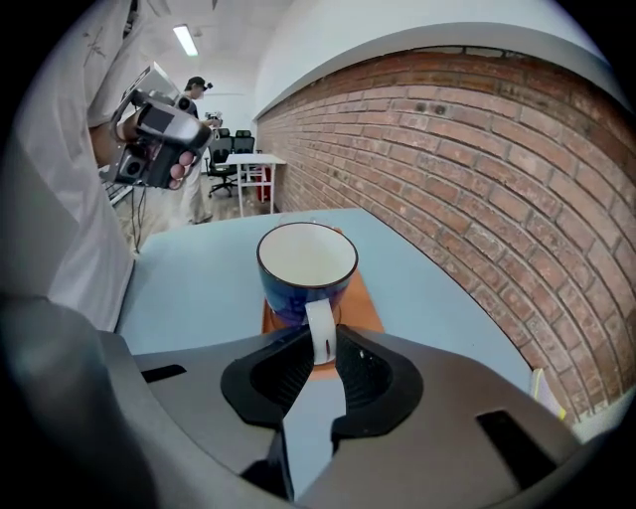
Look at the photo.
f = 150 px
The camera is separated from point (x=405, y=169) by 43.7cm.
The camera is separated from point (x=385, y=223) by 56.7cm.
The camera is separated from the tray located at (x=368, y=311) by 18.1cm.
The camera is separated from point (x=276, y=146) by 166.1cm.
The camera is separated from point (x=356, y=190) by 66.5cm.
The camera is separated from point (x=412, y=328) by 24.4cm.
